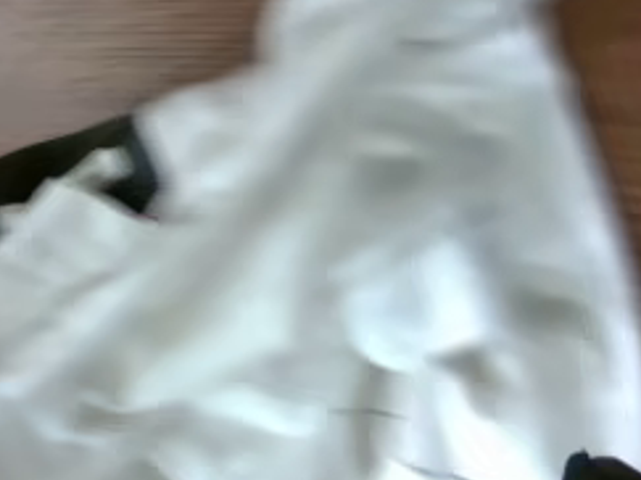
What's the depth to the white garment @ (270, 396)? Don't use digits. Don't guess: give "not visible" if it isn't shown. One hundred ninety-three millimetres.
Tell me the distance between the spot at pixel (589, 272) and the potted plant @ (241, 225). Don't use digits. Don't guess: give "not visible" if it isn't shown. not visible
